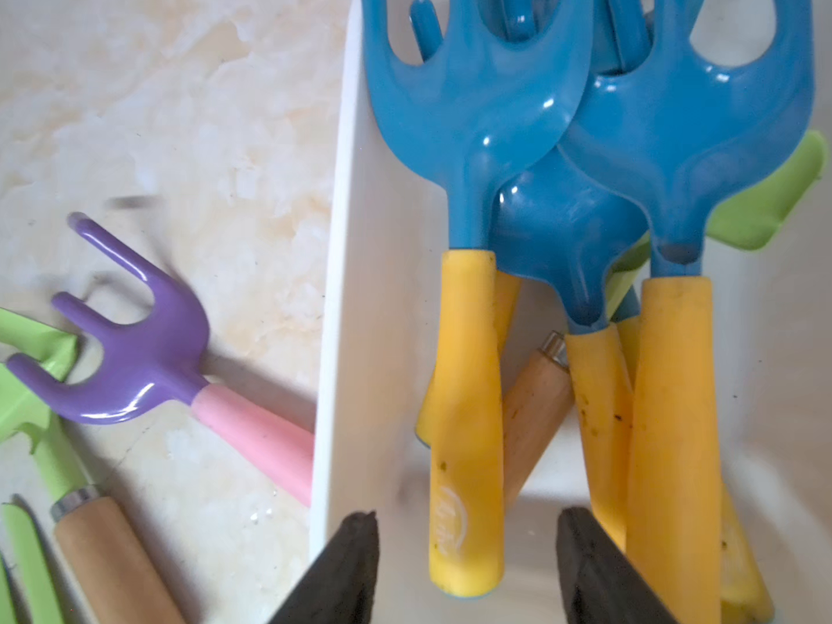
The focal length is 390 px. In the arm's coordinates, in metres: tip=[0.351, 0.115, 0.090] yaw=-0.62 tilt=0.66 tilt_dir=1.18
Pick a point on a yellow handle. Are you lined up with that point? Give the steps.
Yellow handle: at (465, 474)
Where the gripper would land, going straight down: (477, 513)
Offset right in the image ~ -0.004 m
Offset up in the image ~ 0.011 m
Image right, in the arm's axes = (cos(yaw), sin(yaw)) = (cos(-0.62), sin(-0.62)) = (0.814, -0.581)
Image up, in the arm's axes = (-sin(yaw), cos(yaw)) = (0.581, 0.814)
Move = offset right * image right + offset up * image up = -0.004 * (0.814, -0.581) + 0.011 * (0.581, 0.814) = (0.003, 0.011) m
Goal = tip + move = (0.351, 0.115) + (0.003, 0.011) = (0.354, 0.126) m
Distance to move = sqrt(0.003**2 + 0.011**2) = 0.011 m
Lined up (within 0.02 m)? 0.011 < 0.02, so yes
